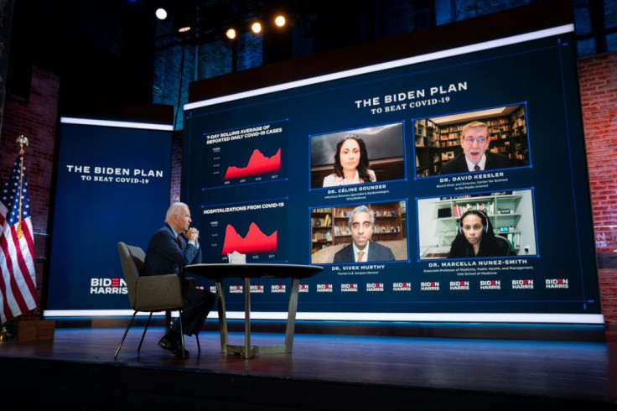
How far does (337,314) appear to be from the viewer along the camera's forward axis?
6.17 metres

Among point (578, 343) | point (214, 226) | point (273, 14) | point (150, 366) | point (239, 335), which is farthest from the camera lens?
point (273, 14)

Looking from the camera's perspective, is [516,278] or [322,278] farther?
[322,278]

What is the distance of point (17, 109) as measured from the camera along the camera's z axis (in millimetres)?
7594

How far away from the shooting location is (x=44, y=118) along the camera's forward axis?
7.94 meters

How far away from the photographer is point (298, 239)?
21.5ft

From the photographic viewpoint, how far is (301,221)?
657 centimetres

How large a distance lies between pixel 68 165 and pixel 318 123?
3.97m

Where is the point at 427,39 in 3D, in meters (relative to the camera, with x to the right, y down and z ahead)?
(1.43, -2.01, 6.18)

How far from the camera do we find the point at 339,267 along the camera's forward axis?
625 centimetres

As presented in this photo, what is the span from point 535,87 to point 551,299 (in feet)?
7.30

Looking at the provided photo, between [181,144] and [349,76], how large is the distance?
4.19 m

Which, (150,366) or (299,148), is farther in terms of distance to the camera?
(299,148)

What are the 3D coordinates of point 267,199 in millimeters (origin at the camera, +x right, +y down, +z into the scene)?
(-542, -84, 6840)

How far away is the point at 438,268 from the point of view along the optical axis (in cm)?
570

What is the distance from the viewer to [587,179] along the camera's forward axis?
5160 millimetres

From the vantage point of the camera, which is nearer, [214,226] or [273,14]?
[214,226]

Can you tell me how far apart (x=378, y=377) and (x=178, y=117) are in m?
9.85

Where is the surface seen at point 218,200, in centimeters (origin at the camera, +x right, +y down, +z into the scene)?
(-127, -8, 721)

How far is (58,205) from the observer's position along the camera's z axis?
7.67 meters

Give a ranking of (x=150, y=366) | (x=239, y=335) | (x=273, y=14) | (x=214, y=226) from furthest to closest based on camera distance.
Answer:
(x=273, y=14) → (x=214, y=226) → (x=239, y=335) → (x=150, y=366)

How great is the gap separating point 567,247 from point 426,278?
1.46 meters

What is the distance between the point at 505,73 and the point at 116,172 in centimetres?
575
